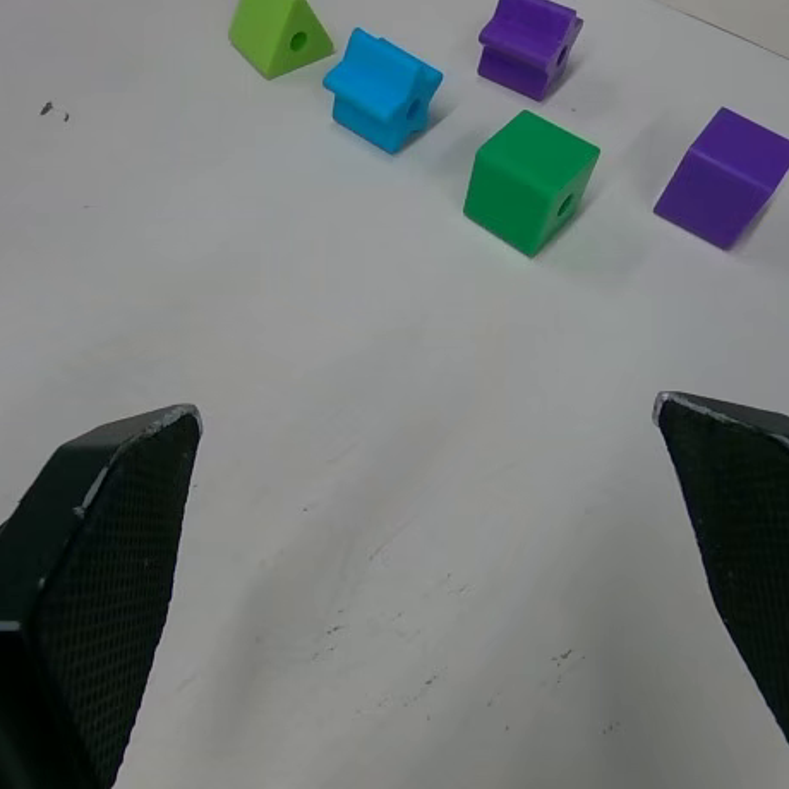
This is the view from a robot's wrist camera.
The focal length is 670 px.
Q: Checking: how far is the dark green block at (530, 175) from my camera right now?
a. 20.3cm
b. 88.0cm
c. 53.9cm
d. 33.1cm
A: a
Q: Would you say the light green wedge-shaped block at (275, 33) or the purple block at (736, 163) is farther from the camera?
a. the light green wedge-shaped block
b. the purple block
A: a
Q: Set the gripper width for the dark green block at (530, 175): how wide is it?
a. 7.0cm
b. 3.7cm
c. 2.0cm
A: b
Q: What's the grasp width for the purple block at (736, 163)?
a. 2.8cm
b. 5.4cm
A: a
